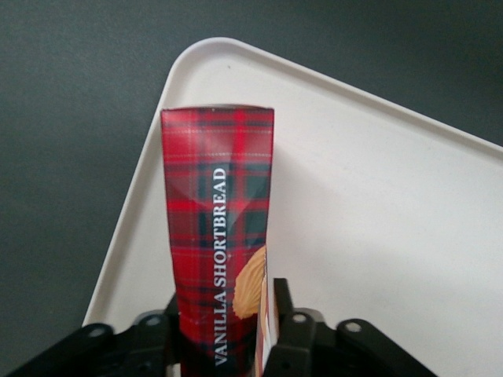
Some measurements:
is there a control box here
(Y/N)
N.
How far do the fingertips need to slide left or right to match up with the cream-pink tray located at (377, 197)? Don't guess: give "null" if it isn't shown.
Right 9.9 cm.
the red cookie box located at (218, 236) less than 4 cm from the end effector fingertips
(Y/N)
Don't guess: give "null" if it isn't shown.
N.
